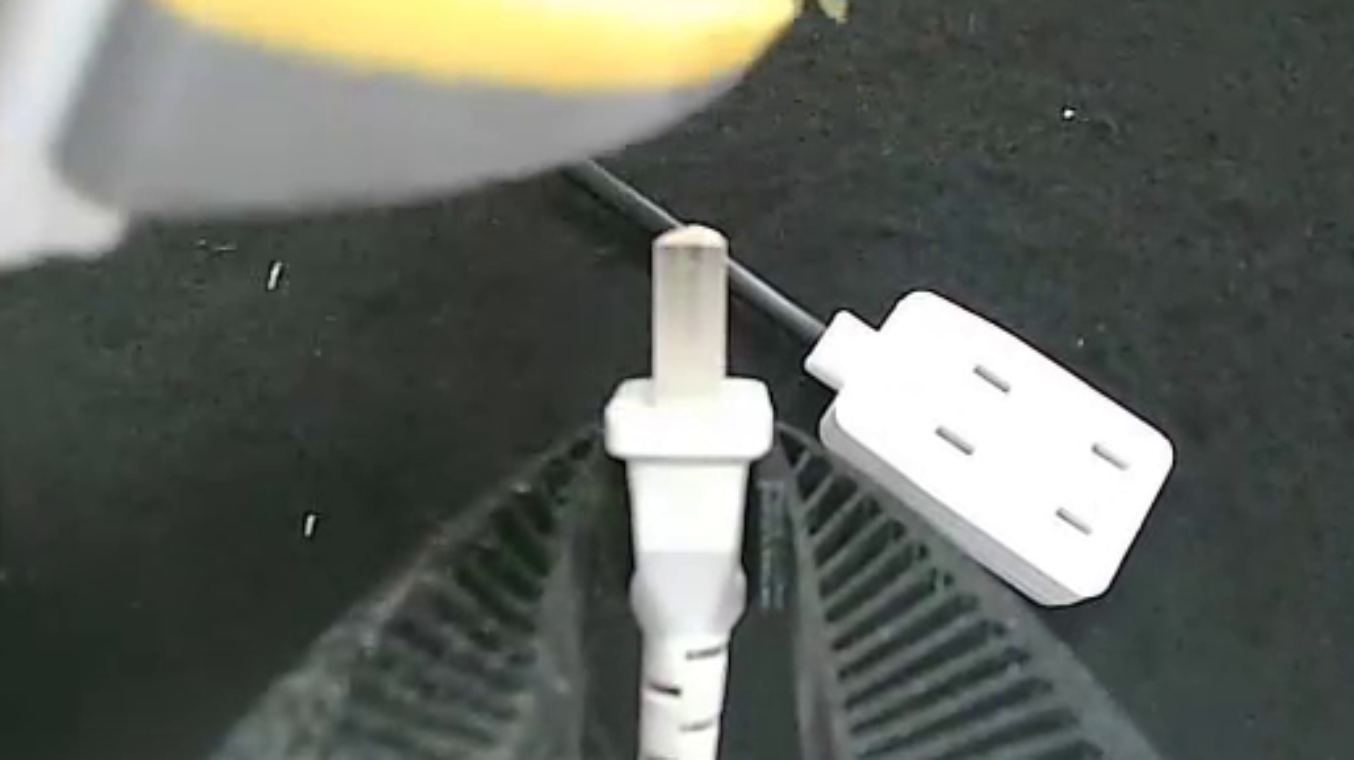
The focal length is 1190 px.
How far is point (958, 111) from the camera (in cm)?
22.1
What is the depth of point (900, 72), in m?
0.221
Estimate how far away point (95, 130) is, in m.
0.064
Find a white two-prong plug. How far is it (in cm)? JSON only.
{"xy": [677, 561], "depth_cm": 11.8}
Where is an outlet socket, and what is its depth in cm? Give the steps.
Position in the image: (1003, 448)
Edges: (822, 332), (1134, 540)
Apparent size = sqrt((1134 - 822)**2 + (540 - 332)**2) = 375 px
Physical size ~ 5.7 cm
Depth = focal length * physical size / apparent size = 1190 * 5.7 / 375 = 18.1 cm
